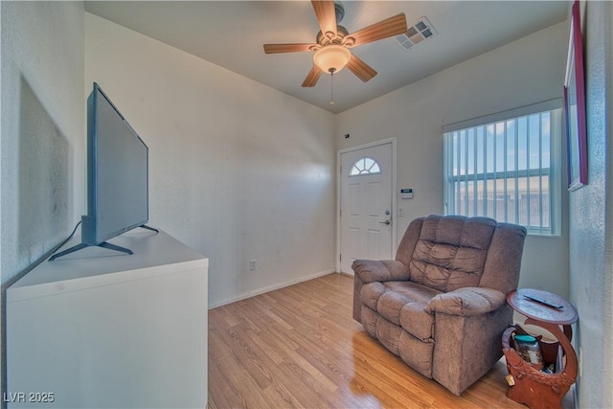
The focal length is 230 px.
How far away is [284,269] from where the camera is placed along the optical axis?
3.26m

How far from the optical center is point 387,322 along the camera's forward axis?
173 centimetres

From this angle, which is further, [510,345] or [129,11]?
[129,11]

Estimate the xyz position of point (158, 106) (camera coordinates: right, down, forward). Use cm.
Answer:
(-146, -96, 227)

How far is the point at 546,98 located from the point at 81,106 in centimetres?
390

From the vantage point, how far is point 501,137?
7.51 feet

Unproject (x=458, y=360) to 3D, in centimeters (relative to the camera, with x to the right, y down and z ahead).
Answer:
(90, 92, 136)

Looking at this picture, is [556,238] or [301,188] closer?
[556,238]

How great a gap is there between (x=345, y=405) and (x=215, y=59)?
3.24 m

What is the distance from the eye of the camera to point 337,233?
395 cm

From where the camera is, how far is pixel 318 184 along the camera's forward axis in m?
3.73

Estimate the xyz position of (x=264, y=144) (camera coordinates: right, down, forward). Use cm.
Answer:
(-55, -80, 306)

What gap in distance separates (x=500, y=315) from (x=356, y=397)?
43.4 inches

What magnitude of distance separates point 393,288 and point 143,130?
2678 mm

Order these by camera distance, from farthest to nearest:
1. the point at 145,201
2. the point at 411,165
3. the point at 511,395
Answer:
the point at 411,165 → the point at 145,201 → the point at 511,395

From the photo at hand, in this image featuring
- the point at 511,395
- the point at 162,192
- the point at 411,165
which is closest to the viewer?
the point at 511,395

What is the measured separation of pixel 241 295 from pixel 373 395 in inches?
71.9

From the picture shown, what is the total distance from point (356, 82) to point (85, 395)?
335 centimetres

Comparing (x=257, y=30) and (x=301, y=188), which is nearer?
(x=257, y=30)

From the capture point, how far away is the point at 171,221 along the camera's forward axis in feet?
7.66

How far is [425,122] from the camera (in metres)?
2.85

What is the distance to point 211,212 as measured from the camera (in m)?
2.60

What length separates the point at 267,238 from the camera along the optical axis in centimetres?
309
